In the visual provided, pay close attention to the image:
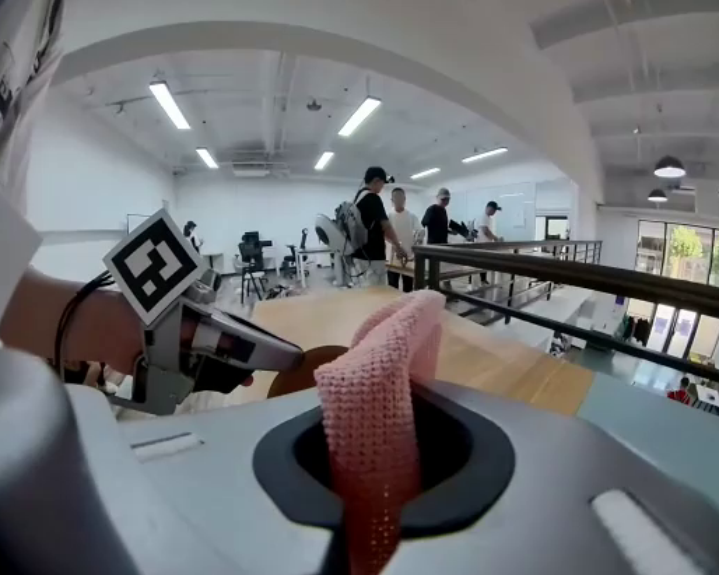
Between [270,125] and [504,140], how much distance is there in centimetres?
536.9

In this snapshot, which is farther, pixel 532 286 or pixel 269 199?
pixel 269 199

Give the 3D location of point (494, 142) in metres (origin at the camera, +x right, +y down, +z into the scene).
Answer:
(3.336, -3.675, 3.949)

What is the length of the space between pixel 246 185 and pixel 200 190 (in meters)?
1.289

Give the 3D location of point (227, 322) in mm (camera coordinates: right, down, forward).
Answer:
(-111, 30, 167)

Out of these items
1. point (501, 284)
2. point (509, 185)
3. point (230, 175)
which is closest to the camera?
point (501, 284)

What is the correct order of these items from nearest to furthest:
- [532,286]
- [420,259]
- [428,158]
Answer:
[420,259] → [532,286] → [428,158]

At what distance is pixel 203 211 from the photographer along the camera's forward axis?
495.9 cm

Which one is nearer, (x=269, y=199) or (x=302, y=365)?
(x=302, y=365)

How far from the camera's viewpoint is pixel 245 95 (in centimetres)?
252.8

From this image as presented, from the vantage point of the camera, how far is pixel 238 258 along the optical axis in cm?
446.8

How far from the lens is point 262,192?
5.354 metres

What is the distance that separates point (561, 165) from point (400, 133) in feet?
12.036

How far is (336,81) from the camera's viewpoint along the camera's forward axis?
8.329ft

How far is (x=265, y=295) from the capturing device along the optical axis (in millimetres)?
3766

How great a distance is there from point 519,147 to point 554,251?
328.3 cm

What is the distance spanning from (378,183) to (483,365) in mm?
1724

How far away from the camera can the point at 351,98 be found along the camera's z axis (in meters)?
3.022

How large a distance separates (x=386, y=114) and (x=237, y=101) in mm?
2859

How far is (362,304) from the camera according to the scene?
1081 mm

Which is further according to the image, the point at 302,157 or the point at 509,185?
the point at 302,157

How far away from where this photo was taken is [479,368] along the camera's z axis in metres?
0.503

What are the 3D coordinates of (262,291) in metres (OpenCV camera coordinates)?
(-1.918, 0.101, 4.083)
